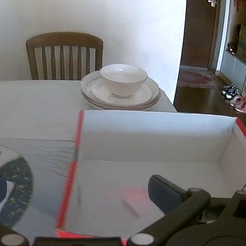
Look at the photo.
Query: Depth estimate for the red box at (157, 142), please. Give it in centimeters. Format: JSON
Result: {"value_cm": 38.2}
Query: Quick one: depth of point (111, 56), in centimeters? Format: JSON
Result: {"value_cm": 128.8}
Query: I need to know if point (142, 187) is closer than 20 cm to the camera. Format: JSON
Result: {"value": false}
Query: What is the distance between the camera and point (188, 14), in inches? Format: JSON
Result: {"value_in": 102.3}
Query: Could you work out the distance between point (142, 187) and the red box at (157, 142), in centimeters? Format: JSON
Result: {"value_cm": 8.2}
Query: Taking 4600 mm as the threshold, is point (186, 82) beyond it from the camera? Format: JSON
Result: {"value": false}
